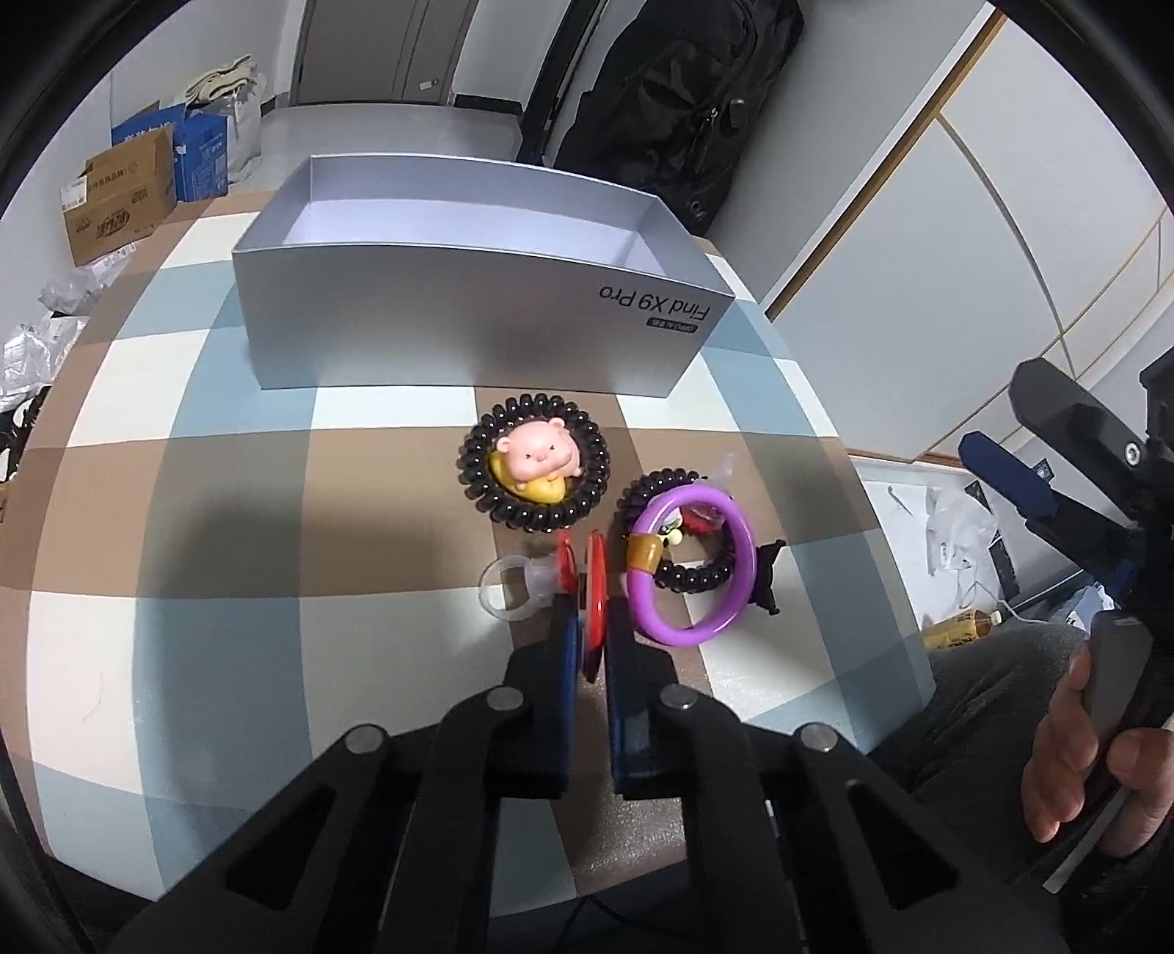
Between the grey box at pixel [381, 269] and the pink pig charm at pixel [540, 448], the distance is 7.7 centimetres.
